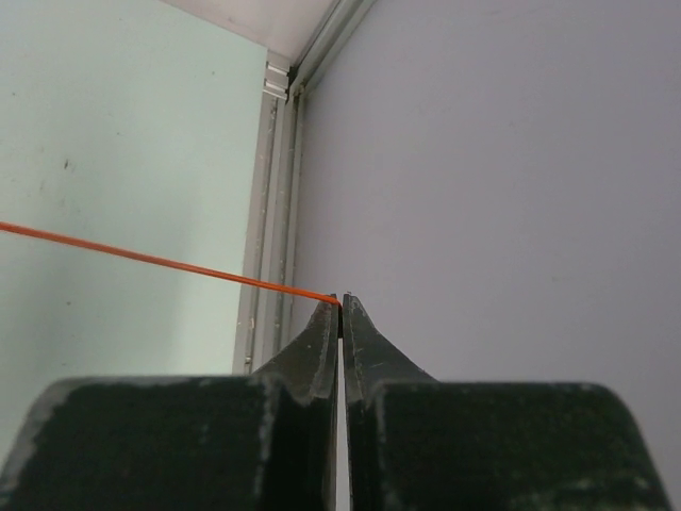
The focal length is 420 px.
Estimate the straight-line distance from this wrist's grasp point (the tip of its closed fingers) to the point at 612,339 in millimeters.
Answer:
127

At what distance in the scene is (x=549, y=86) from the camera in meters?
0.24

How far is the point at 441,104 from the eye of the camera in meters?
0.33

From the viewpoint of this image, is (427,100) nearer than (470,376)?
No

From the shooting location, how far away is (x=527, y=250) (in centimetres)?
23.3

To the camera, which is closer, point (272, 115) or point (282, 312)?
point (282, 312)

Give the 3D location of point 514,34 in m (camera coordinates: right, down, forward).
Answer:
(0.112, -0.149, 0.274)

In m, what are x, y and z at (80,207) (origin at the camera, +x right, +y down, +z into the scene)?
(-0.237, -0.046, 0.368)

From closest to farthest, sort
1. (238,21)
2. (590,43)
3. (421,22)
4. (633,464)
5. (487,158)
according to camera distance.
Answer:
(633,464)
(590,43)
(487,158)
(421,22)
(238,21)

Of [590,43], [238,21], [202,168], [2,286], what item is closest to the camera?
[590,43]

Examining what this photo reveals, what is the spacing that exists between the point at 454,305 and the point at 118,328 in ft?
0.92

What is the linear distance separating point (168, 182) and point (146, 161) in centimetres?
2.9

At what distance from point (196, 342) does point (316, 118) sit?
13.01 inches

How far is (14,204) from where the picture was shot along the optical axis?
343 mm

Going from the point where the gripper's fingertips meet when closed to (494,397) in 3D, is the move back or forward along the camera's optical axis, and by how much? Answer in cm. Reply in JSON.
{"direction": "back", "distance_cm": 11.6}

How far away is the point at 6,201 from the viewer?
341mm

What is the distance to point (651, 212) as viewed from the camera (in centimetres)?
18.1

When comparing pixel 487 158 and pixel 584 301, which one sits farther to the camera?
pixel 487 158

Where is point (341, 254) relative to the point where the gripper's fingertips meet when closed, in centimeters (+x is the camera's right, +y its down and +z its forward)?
(-0.3, -2.0, 26.8)

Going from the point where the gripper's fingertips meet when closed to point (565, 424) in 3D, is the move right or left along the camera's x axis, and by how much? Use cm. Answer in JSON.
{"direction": "right", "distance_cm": 1.8}

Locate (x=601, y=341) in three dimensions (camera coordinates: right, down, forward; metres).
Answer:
(0.117, 0.038, 0.188)

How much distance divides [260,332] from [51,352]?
175 millimetres

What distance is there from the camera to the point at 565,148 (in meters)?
0.22

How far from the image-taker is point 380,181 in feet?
1.26

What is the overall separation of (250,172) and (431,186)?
0.23 m

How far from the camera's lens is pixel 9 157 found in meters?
0.35

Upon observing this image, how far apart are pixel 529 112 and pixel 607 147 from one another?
0.06 metres
